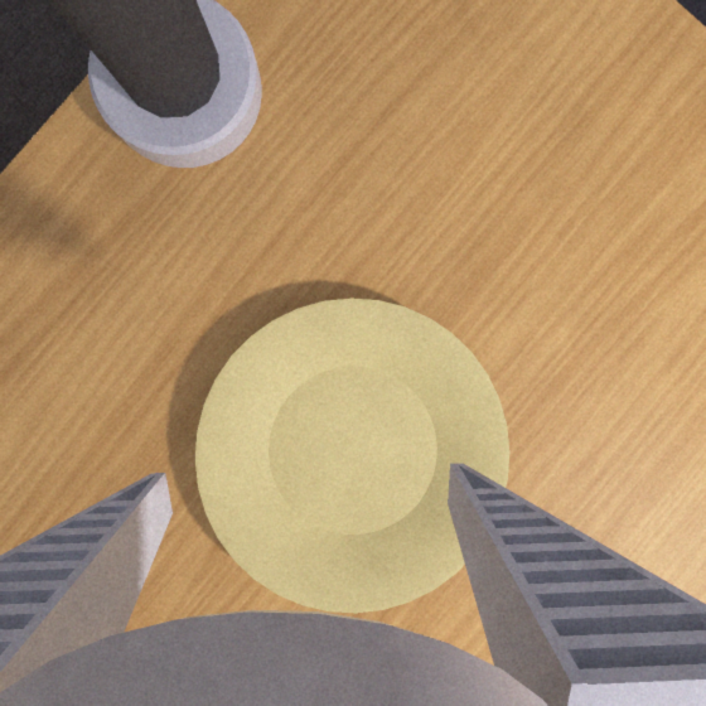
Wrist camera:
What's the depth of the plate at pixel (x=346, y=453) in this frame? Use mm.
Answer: 262 mm from the camera.
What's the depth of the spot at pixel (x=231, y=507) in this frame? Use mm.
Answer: 250 mm from the camera.
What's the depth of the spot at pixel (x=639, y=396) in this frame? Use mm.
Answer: 272 mm from the camera.
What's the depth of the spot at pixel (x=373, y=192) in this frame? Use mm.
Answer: 267 mm from the camera.
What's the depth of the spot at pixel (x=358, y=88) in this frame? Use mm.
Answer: 267 mm from the camera.
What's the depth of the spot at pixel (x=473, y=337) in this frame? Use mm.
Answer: 269 mm from the camera.
